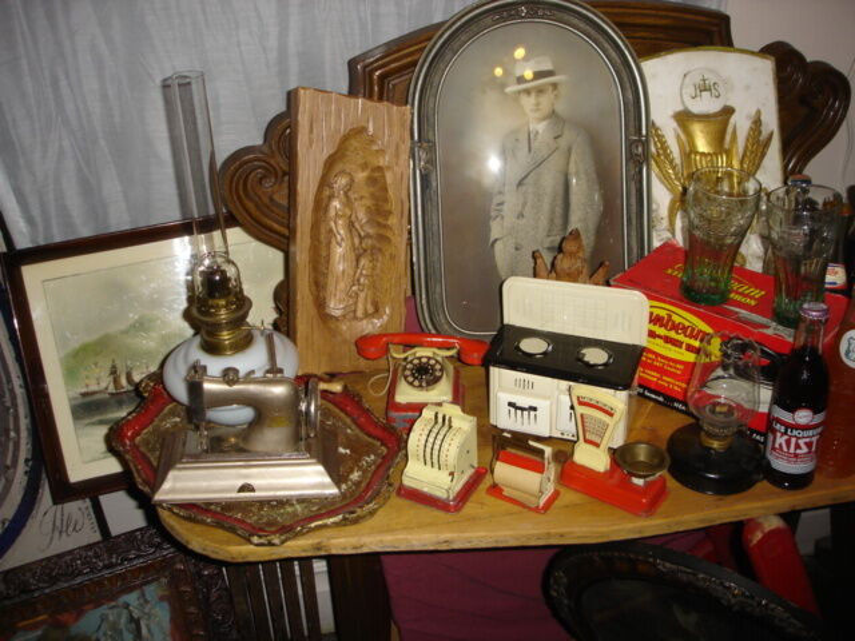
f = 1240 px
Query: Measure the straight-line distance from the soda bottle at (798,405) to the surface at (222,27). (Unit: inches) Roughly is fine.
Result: 34
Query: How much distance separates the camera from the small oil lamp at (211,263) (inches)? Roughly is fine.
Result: 63
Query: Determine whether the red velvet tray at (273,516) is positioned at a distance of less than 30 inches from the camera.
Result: no
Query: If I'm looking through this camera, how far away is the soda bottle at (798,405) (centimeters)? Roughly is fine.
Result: 147
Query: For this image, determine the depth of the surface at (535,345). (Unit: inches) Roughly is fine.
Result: 62
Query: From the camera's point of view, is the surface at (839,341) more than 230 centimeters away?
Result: no
